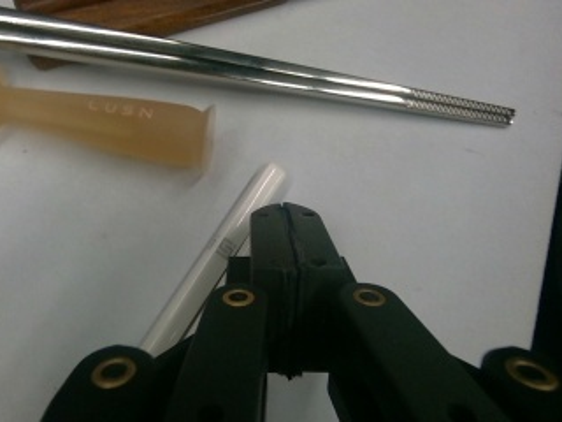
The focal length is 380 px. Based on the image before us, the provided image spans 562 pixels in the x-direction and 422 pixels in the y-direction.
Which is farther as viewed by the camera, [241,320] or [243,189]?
[243,189]

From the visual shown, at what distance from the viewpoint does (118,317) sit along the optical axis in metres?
0.105

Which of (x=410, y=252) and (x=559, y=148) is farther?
(x=559, y=148)

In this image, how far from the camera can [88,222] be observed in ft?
0.370

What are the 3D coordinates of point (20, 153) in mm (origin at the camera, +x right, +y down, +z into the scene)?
(-85, -19, 117)

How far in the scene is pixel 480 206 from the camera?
0.449 ft

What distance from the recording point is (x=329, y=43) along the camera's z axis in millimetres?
153

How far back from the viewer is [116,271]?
0.109 metres

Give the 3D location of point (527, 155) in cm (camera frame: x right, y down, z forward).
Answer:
(9.0, -2.0, 14.8)

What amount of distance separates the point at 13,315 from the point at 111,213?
3.9 centimetres

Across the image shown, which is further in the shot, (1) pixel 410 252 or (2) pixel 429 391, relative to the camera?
(1) pixel 410 252

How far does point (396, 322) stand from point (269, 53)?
11.6 centimetres

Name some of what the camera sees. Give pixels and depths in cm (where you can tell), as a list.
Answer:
- translucent amber spoon (86,118): 11.1 cm
- white chopstick (222,255)

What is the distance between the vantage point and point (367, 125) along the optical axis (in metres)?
0.142

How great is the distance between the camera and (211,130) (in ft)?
0.428

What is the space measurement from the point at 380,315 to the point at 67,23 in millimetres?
130

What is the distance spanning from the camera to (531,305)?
0.126m

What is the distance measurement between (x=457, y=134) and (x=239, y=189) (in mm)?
84
